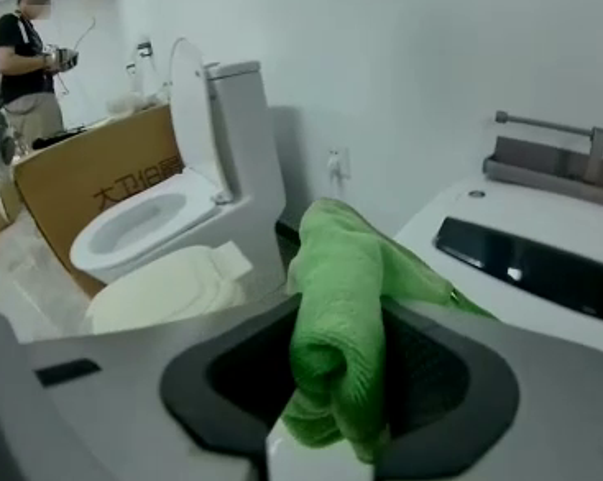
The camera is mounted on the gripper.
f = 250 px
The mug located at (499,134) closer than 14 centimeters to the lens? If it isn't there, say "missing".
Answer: missing
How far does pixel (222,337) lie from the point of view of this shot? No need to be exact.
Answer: 8 centimeters.
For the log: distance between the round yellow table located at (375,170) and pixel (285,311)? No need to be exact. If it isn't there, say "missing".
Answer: missing
